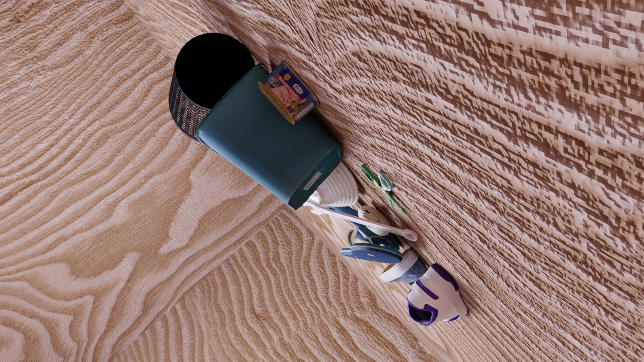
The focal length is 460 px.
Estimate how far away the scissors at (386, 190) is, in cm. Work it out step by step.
Edges: (363, 163), (406, 215)
Actual size across the line of sight ≈ 12.3 cm
Apparent size = √((406 - 363)² + (215 - 163)²) = 67 px
Depth = focal length · actual size / apparent size = 460 · 12.3 / 67 = 84.4 cm
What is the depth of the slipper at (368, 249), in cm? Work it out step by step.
Edges: (342, 248), (400, 260)
Actual size across the line of sight ≈ 13.6 cm
Apparent size = √((400 - 342)² + (260 - 248)²) = 59 px
Depth = focal length · actual size / apparent size = 460 · 13.6 / 59 = 106.0 cm
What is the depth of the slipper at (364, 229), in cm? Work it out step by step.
Edges: (330, 206), (397, 250)
Actual size across the line of sight ≈ 20.0 cm
Apparent size = √((397 - 330)² + (250 - 206)²) = 80 px
Depth = focal length · actual size / apparent size = 460 · 20.0 / 80 = 115.0 cm
